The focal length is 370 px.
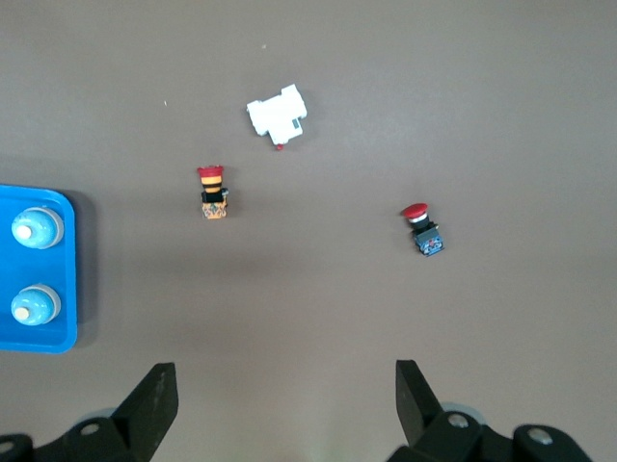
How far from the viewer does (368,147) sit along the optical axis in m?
0.570

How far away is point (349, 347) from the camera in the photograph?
0.634 m

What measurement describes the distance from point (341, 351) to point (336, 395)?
84 mm

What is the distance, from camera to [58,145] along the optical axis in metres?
0.560

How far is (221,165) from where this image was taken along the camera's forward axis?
0.571 meters

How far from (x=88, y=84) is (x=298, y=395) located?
0.598 metres

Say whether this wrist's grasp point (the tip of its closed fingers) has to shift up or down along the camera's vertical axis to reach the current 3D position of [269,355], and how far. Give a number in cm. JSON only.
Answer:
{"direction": "down", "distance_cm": 15.0}

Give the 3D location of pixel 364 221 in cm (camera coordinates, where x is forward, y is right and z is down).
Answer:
(59.2, 8.6, -1.7)

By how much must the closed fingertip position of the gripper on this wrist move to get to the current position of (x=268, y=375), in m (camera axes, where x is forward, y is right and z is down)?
(0.477, -0.062, 0.188)

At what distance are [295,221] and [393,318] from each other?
0.231m

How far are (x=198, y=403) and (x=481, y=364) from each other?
49.9 cm

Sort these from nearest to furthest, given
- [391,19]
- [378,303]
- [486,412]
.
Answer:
1. [391,19]
2. [378,303]
3. [486,412]

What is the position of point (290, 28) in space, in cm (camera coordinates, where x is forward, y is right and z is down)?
(53.6, -2.9, -29.5)

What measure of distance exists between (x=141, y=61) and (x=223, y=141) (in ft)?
0.535

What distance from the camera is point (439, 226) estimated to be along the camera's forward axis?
595mm

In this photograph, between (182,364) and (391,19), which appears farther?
(182,364)

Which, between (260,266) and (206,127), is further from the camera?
(260,266)

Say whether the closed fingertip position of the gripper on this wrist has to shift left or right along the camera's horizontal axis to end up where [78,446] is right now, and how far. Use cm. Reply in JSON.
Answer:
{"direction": "left", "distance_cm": 5.0}

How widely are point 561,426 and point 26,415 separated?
37.52 inches

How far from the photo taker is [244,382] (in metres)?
0.642

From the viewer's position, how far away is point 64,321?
23.89 inches

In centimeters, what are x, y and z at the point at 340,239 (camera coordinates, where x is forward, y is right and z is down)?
(59.7, 4.8, 1.1)

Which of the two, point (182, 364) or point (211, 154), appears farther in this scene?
point (182, 364)

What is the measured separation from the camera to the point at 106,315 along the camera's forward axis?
2.014ft

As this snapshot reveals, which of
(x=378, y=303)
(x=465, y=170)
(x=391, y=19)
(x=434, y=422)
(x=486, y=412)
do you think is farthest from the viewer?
(x=486, y=412)

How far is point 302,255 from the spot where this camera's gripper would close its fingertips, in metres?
0.438

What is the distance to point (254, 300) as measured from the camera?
614 mm
